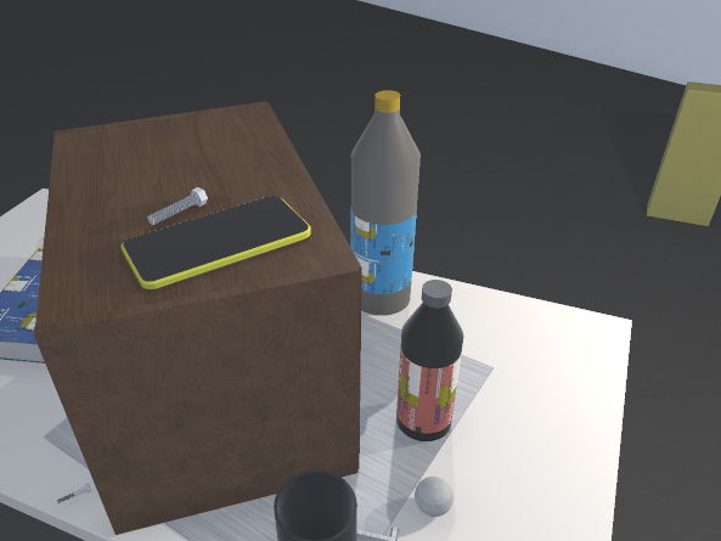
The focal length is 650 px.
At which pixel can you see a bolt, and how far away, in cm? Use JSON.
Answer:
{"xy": [180, 206], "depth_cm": 61.8}

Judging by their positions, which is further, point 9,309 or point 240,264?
point 9,309

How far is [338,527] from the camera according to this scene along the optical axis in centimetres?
64.8

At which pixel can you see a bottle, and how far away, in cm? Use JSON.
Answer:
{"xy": [429, 365], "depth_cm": 68.5}

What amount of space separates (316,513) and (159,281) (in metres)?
0.289

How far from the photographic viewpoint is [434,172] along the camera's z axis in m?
2.726

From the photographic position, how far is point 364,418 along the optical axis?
2.576 feet

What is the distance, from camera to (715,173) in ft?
7.499

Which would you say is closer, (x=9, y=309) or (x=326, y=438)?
(x=326, y=438)

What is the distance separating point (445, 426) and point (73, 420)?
0.409m

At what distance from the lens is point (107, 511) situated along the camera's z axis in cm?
62.8

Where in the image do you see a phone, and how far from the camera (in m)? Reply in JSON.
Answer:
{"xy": [213, 241], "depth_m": 0.574}

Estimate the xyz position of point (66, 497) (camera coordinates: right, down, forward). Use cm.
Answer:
(-32.1, 24.8, 68.2)

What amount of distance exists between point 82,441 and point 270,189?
30.2 cm

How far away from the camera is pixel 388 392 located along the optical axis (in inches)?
32.31

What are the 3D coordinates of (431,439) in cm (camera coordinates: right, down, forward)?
(8.1, 19.6, 75.8)

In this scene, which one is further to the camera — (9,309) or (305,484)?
(9,309)

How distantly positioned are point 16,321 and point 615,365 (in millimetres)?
808

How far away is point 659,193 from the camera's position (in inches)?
94.10

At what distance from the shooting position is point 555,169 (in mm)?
2741
